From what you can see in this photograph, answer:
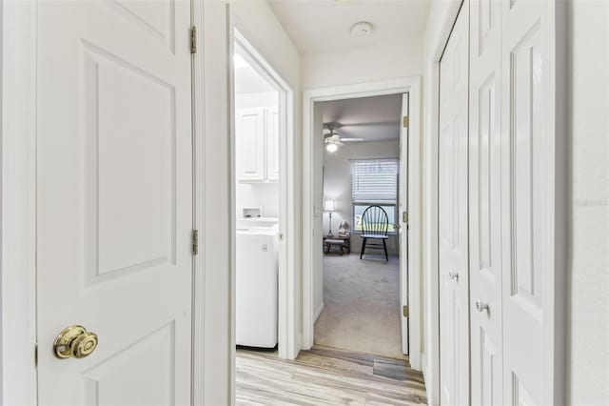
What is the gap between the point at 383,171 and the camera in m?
6.12

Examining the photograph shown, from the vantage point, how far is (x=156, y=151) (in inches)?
36.1

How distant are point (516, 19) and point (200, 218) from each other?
1.15m

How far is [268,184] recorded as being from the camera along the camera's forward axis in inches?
122

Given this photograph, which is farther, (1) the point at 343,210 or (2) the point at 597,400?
(1) the point at 343,210

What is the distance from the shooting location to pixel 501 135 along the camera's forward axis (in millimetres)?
751

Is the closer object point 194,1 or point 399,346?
point 194,1

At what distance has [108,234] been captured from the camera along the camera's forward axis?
753 millimetres

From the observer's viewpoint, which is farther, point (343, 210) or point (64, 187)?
point (343, 210)

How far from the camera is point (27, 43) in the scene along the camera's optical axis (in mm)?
580

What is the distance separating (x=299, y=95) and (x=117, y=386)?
2.14 metres

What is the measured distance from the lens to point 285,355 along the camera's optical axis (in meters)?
2.21

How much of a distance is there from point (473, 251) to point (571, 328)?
0.65m

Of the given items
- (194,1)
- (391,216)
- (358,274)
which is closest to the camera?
(194,1)

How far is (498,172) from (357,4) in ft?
5.00

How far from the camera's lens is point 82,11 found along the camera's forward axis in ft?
2.26

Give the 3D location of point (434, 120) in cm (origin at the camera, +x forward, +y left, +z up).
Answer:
(171, -80, 51)

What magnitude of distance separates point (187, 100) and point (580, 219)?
115cm

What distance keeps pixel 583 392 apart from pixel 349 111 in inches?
157

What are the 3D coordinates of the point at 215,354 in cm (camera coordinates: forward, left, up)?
(122, 39, -66)

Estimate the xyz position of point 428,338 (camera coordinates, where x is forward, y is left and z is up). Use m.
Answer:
(1.77, -0.79, -0.87)

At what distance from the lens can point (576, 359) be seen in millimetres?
411

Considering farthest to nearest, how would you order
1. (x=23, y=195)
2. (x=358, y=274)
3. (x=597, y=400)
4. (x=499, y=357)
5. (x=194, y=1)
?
(x=358, y=274) > (x=194, y=1) > (x=499, y=357) > (x=23, y=195) > (x=597, y=400)
